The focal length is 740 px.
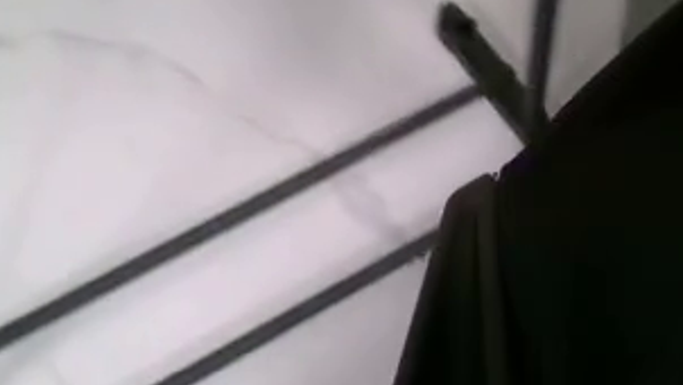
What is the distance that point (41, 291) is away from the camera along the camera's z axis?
824 mm

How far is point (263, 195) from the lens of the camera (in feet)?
2.772

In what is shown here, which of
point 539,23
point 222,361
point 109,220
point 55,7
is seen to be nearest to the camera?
point 539,23

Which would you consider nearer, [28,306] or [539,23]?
[539,23]

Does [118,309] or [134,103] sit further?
[134,103]

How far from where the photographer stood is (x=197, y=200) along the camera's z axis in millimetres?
857

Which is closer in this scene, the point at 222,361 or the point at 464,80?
the point at 222,361

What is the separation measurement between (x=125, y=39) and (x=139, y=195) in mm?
240

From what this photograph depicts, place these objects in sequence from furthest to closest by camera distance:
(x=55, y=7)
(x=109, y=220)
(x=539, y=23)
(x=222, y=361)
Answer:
(x=55, y=7) → (x=109, y=220) → (x=222, y=361) → (x=539, y=23)

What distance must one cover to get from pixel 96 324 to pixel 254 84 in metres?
0.337

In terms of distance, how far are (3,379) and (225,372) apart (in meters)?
0.225

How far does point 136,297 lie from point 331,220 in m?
0.220

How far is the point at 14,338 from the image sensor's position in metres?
0.798

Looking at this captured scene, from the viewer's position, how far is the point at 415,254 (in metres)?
0.779

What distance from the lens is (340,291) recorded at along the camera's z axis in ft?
2.533

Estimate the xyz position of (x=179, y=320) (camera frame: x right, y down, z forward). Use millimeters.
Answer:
(-165, 134, 784)

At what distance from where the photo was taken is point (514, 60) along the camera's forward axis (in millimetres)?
902

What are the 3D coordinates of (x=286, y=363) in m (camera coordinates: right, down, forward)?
(-0.053, 0.172, 0.742)

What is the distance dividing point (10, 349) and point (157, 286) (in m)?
0.157

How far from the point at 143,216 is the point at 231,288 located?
0.468ft

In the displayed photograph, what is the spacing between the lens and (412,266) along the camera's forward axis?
2.540 ft

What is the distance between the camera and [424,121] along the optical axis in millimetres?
866

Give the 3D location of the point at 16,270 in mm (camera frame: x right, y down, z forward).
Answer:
(-347, 86, 841)
